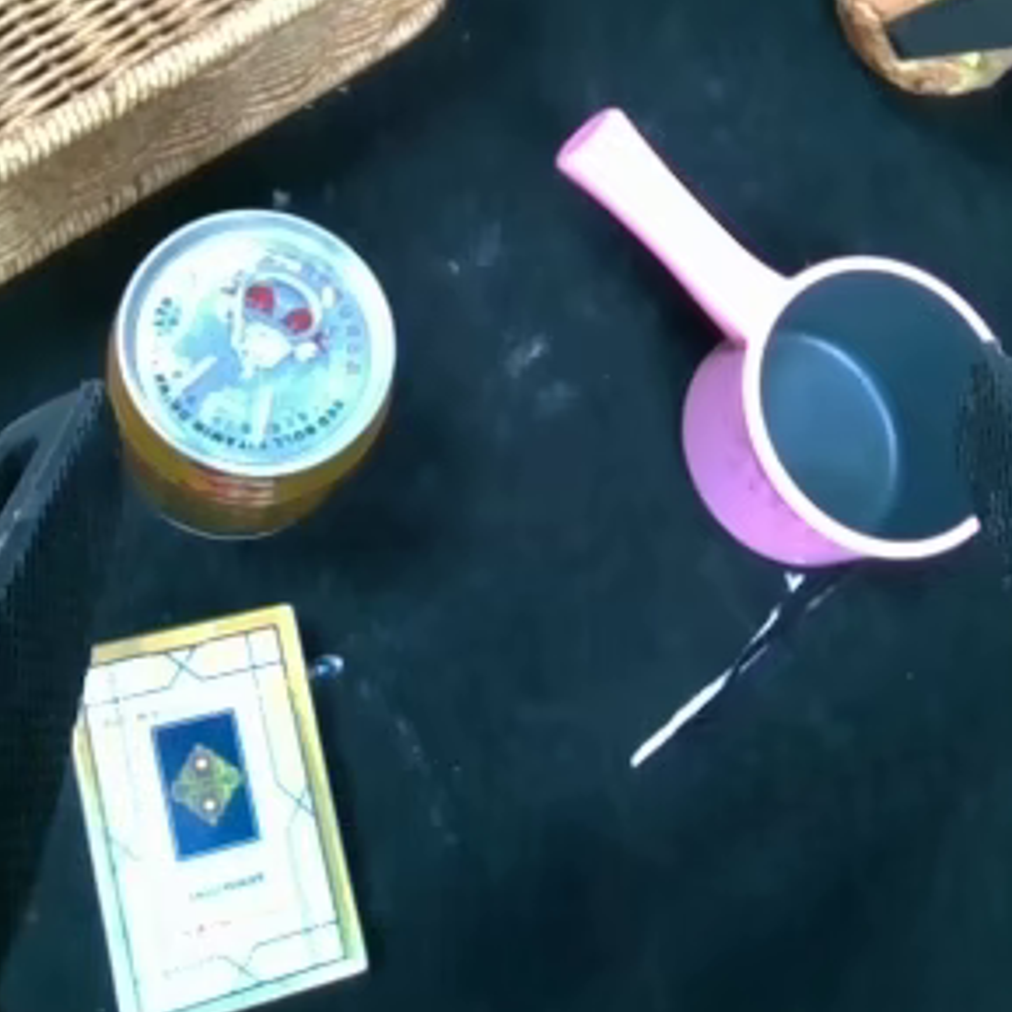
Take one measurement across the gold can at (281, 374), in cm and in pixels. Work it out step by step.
Actual size ≈ 6.1 cm
Endpoints: (106, 374), (393, 374)
Apparent size = 393 - 106 = 287 px
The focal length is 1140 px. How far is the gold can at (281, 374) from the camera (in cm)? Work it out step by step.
Depth = focal length × actual size / apparent size = 1140 × 6.1 / 287 = 24.2 cm
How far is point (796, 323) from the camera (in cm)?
35.1
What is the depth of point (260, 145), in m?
0.34
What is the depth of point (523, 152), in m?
0.36
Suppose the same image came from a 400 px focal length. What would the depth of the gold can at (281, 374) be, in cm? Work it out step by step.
Depth = focal length × actual size / apparent size = 400 × 6.1 / 287 = 8.5 cm
